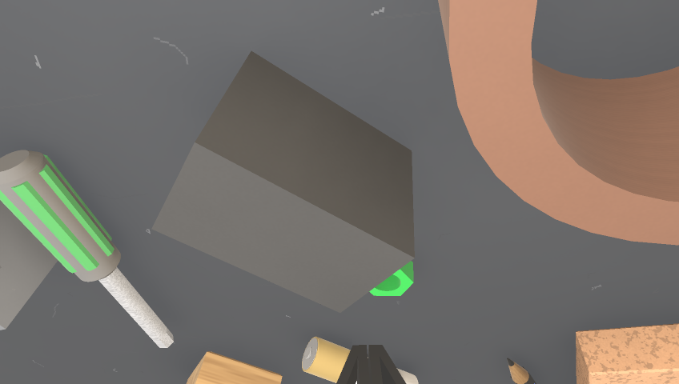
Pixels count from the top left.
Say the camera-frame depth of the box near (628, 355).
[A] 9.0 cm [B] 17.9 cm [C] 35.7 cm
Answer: B
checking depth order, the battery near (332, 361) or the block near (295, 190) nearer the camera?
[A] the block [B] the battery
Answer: A
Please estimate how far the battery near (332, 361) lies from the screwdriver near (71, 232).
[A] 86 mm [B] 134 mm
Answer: B
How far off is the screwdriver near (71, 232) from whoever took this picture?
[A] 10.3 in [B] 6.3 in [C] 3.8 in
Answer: B
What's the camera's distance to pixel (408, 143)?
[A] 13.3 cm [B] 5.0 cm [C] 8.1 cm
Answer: A
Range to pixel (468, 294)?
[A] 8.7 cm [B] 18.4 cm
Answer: B
